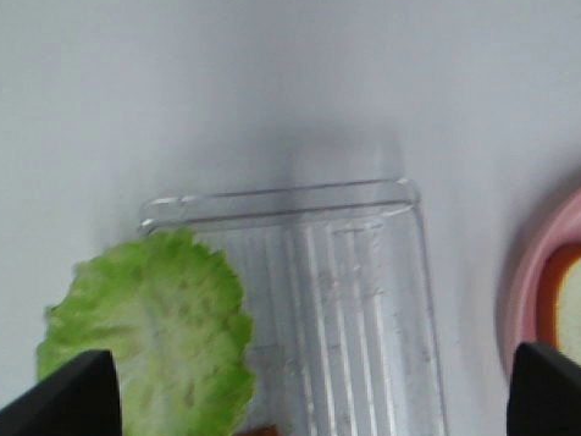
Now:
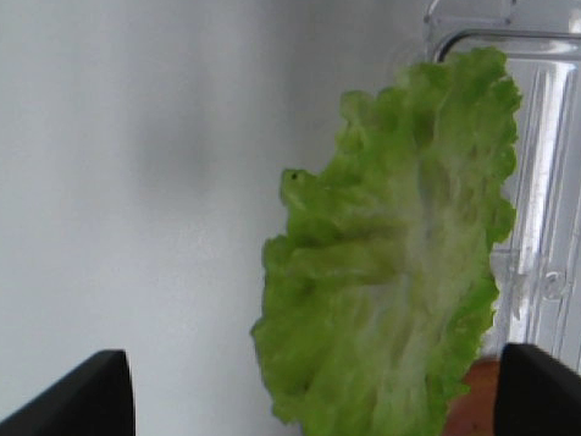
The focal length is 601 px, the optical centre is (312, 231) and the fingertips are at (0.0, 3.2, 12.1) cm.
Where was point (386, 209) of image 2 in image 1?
[120, 320]
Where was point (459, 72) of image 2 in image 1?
[154, 243]
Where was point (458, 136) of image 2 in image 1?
[167, 277]
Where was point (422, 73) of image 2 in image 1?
[129, 245]
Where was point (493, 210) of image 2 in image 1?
[224, 320]
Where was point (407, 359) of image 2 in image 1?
[155, 412]
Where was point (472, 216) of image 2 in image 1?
[197, 322]
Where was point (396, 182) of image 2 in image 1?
[125, 305]
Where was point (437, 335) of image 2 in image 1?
[187, 399]
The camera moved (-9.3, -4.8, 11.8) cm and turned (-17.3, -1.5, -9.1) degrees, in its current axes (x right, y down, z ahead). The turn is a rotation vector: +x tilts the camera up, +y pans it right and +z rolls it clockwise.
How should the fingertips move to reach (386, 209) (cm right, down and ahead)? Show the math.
In image 1: (120, 320)
Lens distortion: small
Without the rotation = (120, 320) rotated by (17.3, 1.5, 9.1) degrees = (139, 107)
Parallax in x = 139 - 386 = -247 px
Pixels from centre = 139 - 312 = -173 px
Depth = (focal length * move right - pixels from centre * move ahead) / parallax = (601 * (-9.3) - (-173) * 11.8) / (-247) = (-5589.3 - (-2041.4)) / (-247) = -3547.9 / (-247) = 14.4 cm
Right of the camera = (x - centre x) * depth / focal length = (386 - 312) * 14.4 / 601 = 1.8 cm
Down from the camera = (y - centre y) * depth / focal length = (209 - 231) * 14.4 / 601 = -0.5 cm
Offset = (right, down, depth) - fingertips = (1.8, -0.5, 14.4) - (0.0, 3.2, 12.1) = (1.8, -3.7, 2.3) cm
Between the fingers? no
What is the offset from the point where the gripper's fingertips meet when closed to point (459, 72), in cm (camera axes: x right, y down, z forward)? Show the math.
In image 1: (154, 243)
Lens distortion: small
Without the rotation = (154, 243) rotated by (17.3, 1.5, 9.1) degrees = (179, 33)
Parallax in x = 179 - 459 = -280 px
Pixels from centre = 179 - 312 = -133 px
Depth = (focal length * move right - pixels from centre * move ahead) / parallax = (601 * (-9.3) - (-133) * 11.8) / (-280) = (-5589.3 - (-1569.4)) / (-280) = -4019.9 / (-280) = 14.4 cm
Right of the camera = (x - centre x) * depth / focal length = (459 - 312) * 14.4 / 601 = 3.5 cm
Down from the camera = (y - centre y) * depth / focal length = (72 - 231) * 14.4 / 601 = -3.8 cm
Offset = (right, down, depth) - fingertips = (3.5, -3.8, 14.4) - (0.0, 3.2, 12.1) = (3.5, -7.0, 2.3) cm
Between the fingers? no
